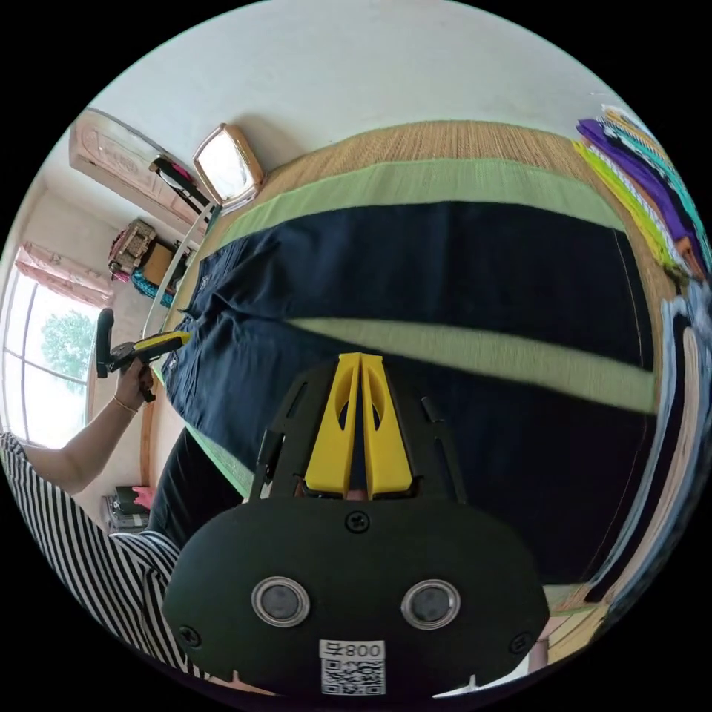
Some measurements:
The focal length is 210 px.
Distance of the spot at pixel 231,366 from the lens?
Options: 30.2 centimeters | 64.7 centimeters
30.2 centimeters
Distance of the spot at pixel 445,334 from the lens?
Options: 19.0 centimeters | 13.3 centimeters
19.0 centimeters
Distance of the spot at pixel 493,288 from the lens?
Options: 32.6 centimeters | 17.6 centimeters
17.6 centimeters
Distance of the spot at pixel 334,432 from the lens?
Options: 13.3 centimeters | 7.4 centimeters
7.4 centimeters
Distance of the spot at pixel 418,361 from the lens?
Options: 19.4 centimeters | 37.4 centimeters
19.4 centimeters
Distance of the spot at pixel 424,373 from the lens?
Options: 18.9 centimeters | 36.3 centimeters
18.9 centimeters
